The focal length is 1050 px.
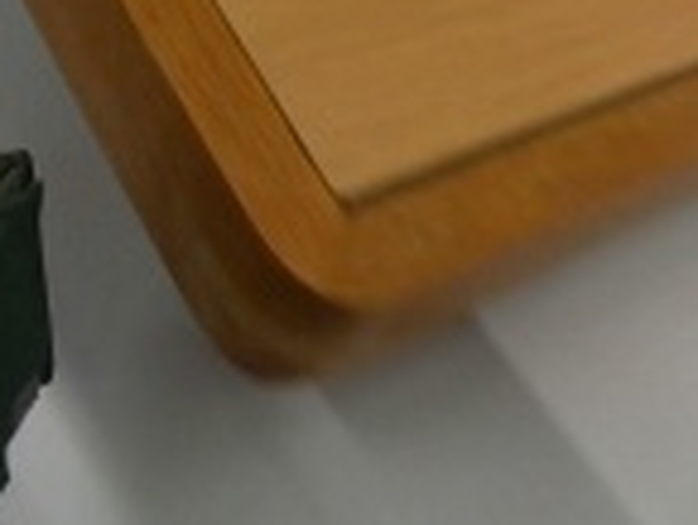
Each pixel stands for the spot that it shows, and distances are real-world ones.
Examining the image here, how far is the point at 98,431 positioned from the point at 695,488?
0.076m

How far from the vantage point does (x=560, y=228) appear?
105mm

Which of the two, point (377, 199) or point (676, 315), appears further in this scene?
point (676, 315)

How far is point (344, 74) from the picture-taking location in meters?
0.101

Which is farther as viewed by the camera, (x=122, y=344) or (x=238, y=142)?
(x=122, y=344)

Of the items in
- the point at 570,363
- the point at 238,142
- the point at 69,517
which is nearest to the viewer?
the point at 238,142

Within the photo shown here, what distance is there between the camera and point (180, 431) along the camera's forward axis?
0.124 metres

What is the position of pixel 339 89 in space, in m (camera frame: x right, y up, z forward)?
(-0.001, 0.017, 0.100)

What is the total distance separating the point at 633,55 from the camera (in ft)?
0.385

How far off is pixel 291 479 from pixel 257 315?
3.8cm

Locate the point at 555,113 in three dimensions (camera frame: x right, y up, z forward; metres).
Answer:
(0.022, 0.016, 0.109)

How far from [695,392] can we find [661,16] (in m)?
0.052

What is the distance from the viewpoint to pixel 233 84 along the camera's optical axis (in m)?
0.096

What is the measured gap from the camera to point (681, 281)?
0.150m

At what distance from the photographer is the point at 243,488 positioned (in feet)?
0.406

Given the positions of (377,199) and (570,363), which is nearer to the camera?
(377,199)

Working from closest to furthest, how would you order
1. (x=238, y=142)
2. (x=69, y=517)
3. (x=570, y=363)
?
(x=238, y=142) → (x=69, y=517) → (x=570, y=363)

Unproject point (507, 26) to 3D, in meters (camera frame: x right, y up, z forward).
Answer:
(0.017, 0.026, 0.112)

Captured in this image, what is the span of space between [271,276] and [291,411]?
1.62 inches

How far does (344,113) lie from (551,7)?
33 millimetres

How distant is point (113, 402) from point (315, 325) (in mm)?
40

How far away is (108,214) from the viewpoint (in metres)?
0.132

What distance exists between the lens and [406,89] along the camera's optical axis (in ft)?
0.337
